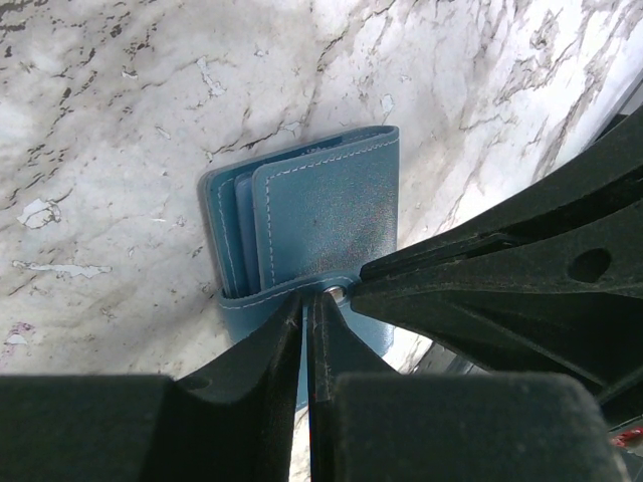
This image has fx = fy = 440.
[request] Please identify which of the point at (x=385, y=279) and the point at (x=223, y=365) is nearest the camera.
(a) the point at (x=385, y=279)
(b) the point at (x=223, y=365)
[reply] (b)
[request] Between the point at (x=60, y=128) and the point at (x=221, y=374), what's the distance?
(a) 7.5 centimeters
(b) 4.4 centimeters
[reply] (a)
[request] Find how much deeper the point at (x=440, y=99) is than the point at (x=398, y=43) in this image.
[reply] 3.0 centimeters.
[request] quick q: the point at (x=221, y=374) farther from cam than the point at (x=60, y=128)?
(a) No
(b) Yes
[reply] (a)
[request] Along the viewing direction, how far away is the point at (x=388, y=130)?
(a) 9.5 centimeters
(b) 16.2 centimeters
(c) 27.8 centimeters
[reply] (b)
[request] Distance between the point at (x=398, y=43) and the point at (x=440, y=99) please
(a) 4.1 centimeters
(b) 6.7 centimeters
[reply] (a)
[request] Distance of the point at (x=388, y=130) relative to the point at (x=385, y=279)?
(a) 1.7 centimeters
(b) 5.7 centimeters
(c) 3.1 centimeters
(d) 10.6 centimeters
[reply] (b)
